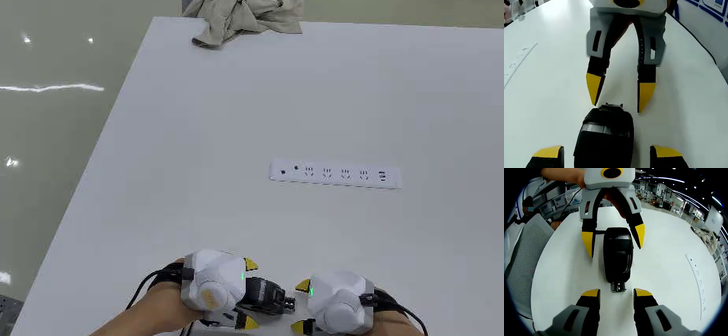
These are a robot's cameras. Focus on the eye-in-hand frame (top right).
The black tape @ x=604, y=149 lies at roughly 7.3 cm from the camera.
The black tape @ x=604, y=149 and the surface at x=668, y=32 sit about 44.8 cm from each other.
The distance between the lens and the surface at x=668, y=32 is 39.8 cm.
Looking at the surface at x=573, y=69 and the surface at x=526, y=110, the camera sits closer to the surface at x=526, y=110.
